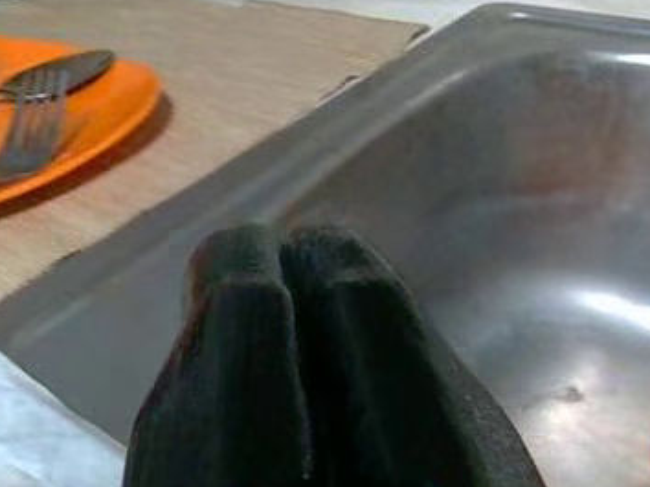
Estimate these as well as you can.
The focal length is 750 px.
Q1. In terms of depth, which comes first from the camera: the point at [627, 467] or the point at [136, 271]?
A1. the point at [136, 271]

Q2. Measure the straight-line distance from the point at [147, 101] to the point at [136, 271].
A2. 11.6 cm

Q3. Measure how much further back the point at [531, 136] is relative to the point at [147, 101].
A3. 10.9 cm

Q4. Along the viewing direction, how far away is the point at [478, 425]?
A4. 6.9 cm

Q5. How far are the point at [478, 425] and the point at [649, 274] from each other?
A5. 44.0 cm

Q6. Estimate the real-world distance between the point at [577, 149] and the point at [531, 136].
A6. 2.9 cm

